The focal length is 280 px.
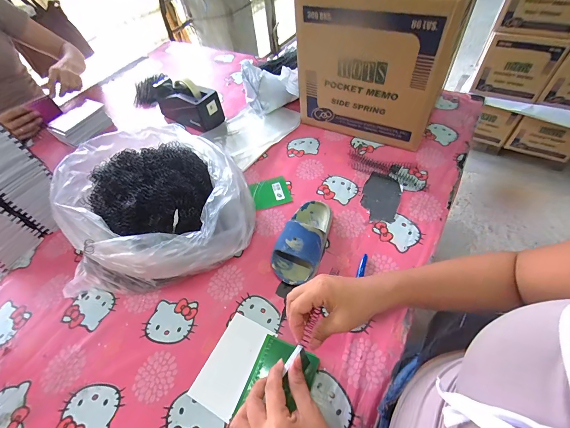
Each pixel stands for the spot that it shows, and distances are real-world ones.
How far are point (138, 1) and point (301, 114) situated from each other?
62.71 inches

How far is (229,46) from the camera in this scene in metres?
2.085

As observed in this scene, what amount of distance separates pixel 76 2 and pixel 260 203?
1.701 meters

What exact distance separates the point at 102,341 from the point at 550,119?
6.637ft

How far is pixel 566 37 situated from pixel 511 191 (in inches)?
28.63

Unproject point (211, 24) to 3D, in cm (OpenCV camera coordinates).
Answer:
(-51.3, -132.7, 197.8)

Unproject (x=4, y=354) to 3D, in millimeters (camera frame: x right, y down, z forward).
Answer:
(-465, 232, 468)

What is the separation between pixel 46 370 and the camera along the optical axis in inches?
17.61

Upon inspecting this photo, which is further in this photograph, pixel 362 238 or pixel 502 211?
pixel 502 211

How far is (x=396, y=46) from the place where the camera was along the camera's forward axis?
1.656ft

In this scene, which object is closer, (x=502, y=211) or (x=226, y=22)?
(x=502, y=211)

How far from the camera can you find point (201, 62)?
1.083m

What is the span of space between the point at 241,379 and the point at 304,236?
9.30 inches

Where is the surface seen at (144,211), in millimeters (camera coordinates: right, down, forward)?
(-223, -3, 448)

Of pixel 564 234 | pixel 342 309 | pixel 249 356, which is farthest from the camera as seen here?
pixel 564 234

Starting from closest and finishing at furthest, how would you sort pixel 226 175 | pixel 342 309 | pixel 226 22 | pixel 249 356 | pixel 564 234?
pixel 342 309 < pixel 249 356 < pixel 226 175 < pixel 564 234 < pixel 226 22

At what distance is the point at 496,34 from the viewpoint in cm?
127.6

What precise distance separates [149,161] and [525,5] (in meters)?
1.569

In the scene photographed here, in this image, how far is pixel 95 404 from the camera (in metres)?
0.412

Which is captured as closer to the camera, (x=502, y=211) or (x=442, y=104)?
(x=442, y=104)

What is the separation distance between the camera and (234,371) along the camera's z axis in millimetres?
420

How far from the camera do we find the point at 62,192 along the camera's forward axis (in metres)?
0.475

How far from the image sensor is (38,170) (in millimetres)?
557
